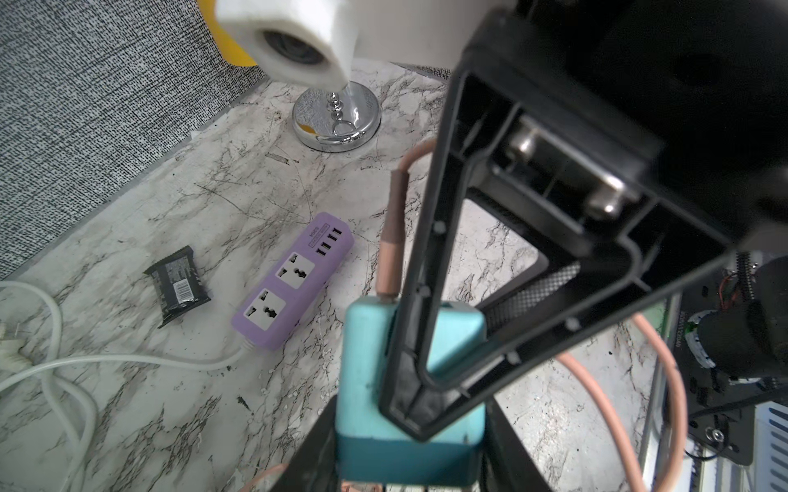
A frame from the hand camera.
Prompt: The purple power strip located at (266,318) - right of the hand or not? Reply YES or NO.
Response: NO

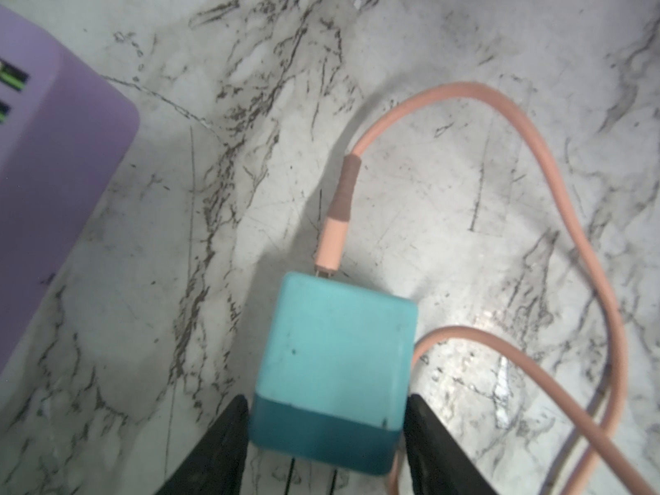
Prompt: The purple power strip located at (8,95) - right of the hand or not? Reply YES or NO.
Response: NO

